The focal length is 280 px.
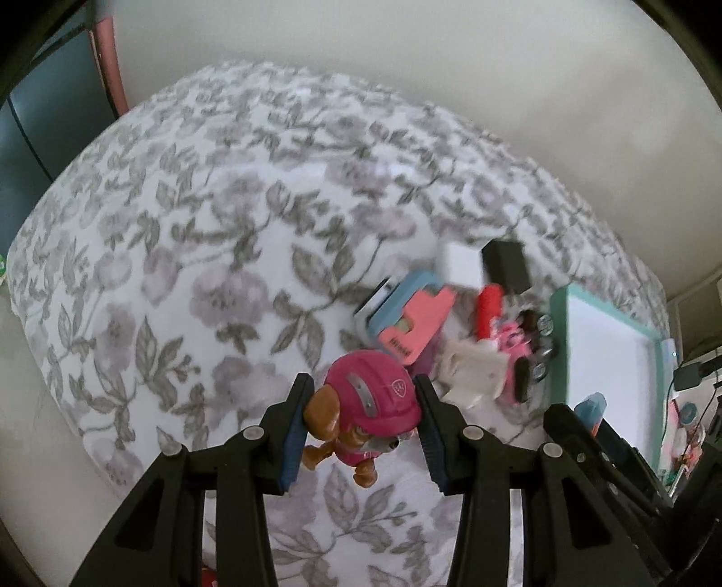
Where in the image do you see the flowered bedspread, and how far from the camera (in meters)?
[203,271], 0.218 meters

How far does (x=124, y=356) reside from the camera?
0.585 feet

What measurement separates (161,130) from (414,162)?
40.4cm

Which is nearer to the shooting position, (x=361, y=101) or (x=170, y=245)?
(x=170, y=245)

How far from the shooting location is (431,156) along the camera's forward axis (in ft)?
1.040

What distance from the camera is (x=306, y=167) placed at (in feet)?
0.894

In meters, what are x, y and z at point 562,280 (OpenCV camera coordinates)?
(0.251, -0.037, 0.275)

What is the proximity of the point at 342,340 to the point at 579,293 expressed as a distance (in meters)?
0.266

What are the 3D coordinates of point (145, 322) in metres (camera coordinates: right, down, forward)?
(-0.190, 0.010, 0.193)

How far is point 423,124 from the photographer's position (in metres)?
0.350

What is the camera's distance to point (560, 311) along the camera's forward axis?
235 mm

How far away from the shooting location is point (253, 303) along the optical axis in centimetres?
21.5

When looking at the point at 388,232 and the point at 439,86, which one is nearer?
the point at 388,232

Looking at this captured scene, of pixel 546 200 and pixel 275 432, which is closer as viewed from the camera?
pixel 275 432

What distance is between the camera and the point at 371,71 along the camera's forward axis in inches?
15.54

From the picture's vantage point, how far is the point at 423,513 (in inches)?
6.74

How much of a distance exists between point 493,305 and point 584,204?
379 mm

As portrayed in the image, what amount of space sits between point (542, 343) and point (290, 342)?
0.219 meters
